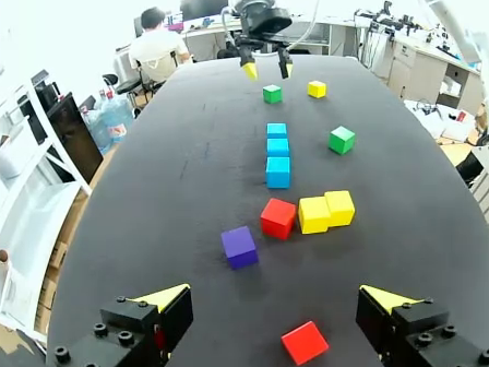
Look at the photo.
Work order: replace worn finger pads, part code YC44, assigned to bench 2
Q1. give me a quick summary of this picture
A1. Colored blocks are spread over a dark tabletop with black and yellow gripper fingers in the foreground, another robot arm at the far end, and a person sitting in the background.

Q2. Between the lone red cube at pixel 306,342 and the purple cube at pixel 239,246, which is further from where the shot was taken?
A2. purple cube

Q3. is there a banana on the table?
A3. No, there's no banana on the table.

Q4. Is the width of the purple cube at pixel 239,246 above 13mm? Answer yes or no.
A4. yes

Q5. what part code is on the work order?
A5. YC44

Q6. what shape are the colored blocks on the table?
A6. Cubes

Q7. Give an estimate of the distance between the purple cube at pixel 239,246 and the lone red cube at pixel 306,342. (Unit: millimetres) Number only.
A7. 113

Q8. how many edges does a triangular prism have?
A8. A triangular prism has nine edges.

